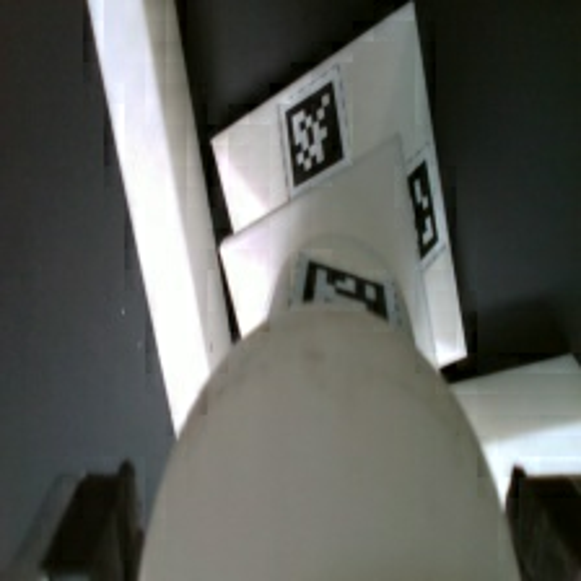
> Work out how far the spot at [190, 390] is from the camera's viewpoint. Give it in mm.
Around 173mm.
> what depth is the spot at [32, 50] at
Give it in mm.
182mm.
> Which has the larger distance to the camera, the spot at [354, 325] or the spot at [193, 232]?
The spot at [193, 232], it's more distant.
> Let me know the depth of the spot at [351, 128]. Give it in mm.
Its depth is about 157mm.
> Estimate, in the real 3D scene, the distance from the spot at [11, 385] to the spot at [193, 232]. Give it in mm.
I get 128mm.
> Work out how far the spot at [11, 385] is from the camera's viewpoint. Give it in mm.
That's 218mm.
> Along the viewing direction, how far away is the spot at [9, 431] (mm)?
Somewhere near 225mm.
